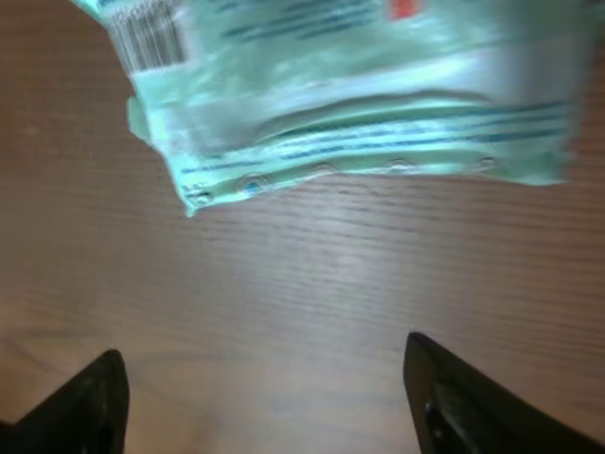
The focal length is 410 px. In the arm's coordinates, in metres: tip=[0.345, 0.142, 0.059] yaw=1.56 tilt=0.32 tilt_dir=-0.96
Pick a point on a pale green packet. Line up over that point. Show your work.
Pale green packet: pixel (298, 90)
Spot straight below the gripper: (304, 212)
Error right in the picture: about -0.004 m
Error up in the picture: about 0.045 m
Picture right, in the arm's axes = (cos(yaw), sin(yaw)) = (cos(1.56), sin(1.56)) = (0.011, 1.000)
Picture up, in the arm's axes = (-sin(yaw), cos(yaw)) = (-1.000, 0.011)
Move = error right * picture right + error up * picture up = -0.004 * (0.011, 1.000) + 0.045 * (-1.000, 0.011) = (-0.045, -0.004) m
New position = tip + move = (0.345, 0.142) + (-0.045, -0.004) = (0.300, 0.138) m
Length of the move = sqrt((-0.045)^2 + (-0.004)^2) = 0.045 m
Lined up already (within 0.02 m)? 0.045 >= 0.02, so no
